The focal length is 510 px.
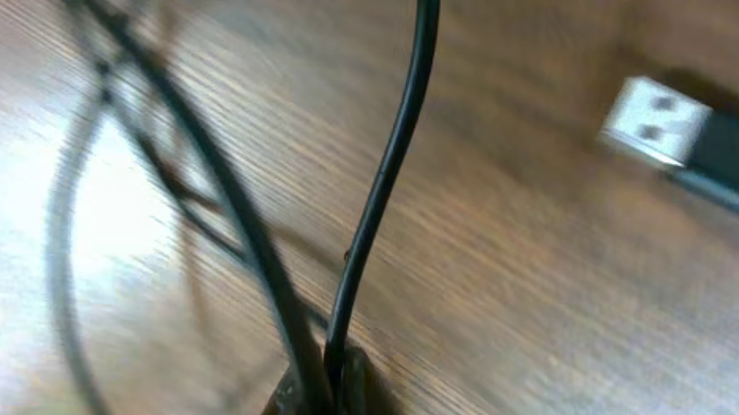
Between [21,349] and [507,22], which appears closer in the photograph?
[507,22]

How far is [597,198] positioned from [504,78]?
0.030 m

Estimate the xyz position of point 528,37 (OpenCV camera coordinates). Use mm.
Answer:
(31, -33, 100)

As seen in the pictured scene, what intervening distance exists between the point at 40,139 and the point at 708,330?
0.189 metres

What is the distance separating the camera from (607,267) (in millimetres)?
107

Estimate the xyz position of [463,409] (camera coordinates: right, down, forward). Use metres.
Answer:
(0.023, 0.049, 0.129)

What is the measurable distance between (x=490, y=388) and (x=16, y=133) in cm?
16.8

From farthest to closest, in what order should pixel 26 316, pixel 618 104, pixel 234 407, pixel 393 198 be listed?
pixel 26 316 > pixel 234 407 > pixel 393 198 > pixel 618 104

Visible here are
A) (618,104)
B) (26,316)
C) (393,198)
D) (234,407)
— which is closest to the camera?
(618,104)

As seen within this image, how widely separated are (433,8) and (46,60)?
12.3 cm

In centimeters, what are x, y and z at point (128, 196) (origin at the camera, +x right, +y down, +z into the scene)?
(-7.4, -0.3, 15.3)

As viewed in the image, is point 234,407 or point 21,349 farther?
point 21,349

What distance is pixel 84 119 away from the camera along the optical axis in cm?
15.1

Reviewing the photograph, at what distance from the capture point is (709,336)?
103mm

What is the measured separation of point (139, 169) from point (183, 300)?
4.2 cm

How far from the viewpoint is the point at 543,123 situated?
0.340 feet

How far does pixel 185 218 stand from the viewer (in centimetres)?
14.6

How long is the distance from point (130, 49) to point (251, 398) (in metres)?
0.108

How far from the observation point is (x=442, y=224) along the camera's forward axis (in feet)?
0.385

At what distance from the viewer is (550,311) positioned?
0.114 meters

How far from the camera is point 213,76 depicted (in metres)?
0.129

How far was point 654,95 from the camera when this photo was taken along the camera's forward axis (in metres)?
0.095
